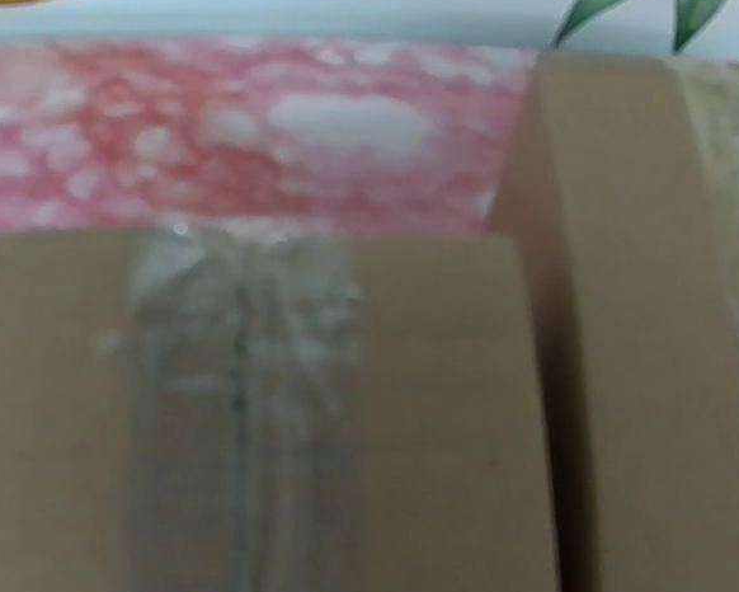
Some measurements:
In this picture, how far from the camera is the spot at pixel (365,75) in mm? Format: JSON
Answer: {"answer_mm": 448}
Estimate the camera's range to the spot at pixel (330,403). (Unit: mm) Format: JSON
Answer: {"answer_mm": 180}
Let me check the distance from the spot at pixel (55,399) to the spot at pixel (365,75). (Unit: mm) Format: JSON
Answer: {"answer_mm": 315}
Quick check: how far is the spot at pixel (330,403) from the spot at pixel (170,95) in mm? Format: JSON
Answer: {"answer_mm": 300}
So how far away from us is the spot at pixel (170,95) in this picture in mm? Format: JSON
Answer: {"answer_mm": 433}
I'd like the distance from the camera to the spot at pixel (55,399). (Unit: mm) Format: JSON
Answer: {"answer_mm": 175}
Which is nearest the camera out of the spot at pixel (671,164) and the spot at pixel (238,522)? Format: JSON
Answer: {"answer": "spot at pixel (238,522)"}
